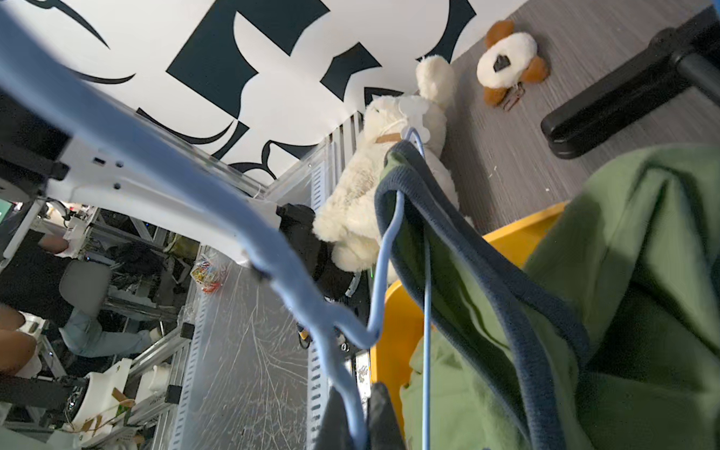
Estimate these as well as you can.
The surface at (220, 170) lies at a distance from the surface at (234, 86) of about 21 centimetres.
The surface at (32, 21) lies at a distance from the surface at (110, 174) of about 41 centimetres.
Going straight from the surface at (111, 32) to the surface at (515, 6) covers 63 centimetres.
The camera's distance to the surface at (234, 86) comes out to 63 centimetres.
